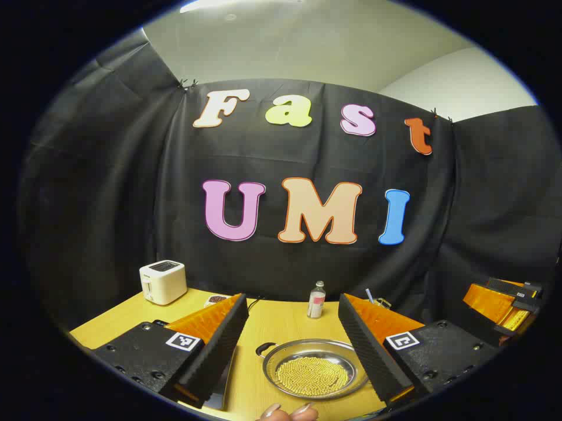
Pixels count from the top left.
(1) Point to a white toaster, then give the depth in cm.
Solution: x=163, y=282, 55.9 centimeters
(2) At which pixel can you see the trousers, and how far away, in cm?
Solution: I can't spot any trousers.
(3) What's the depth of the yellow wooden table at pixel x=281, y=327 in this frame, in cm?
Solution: ~54.6 centimeters
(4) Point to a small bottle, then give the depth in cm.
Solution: x=317, y=300, 61.3 centimeters
